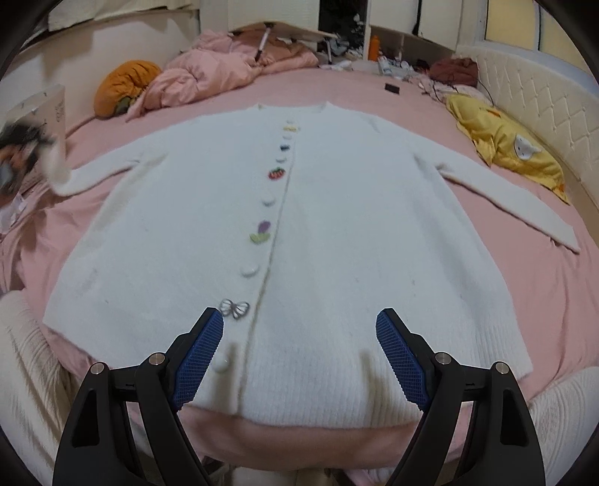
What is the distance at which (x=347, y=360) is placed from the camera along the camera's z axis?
143 millimetres

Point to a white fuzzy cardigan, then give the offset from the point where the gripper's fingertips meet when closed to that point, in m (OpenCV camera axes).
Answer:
[300,224], offset (0.001, -0.062, 0.094)

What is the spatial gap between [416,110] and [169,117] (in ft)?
2.55

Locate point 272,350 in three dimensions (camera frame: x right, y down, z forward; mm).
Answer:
(-18, 68, 146)

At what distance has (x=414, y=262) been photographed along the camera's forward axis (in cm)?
19.7

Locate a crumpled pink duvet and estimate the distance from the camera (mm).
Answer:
(210, 71), 551 mm

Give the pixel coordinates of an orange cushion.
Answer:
[124, 86]

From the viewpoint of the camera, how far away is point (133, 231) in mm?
217

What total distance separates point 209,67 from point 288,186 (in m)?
0.69

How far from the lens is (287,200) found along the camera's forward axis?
0.806ft

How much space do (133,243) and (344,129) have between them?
391 mm

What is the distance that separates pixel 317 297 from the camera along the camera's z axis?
174mm

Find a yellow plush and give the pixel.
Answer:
(513, 146)

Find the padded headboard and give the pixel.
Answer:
[532,94]

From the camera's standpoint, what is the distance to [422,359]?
0.07 metres

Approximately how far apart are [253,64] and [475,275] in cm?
111.6

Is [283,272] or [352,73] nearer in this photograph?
[283,272]

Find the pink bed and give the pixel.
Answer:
[543,269]

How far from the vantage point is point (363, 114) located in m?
0.44

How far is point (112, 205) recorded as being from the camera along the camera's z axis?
9.17 inches

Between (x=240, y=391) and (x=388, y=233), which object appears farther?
(x=388, y=233)

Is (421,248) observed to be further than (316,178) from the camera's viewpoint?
No

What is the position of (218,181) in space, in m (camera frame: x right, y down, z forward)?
(-0.102, -0.088, 0.272)
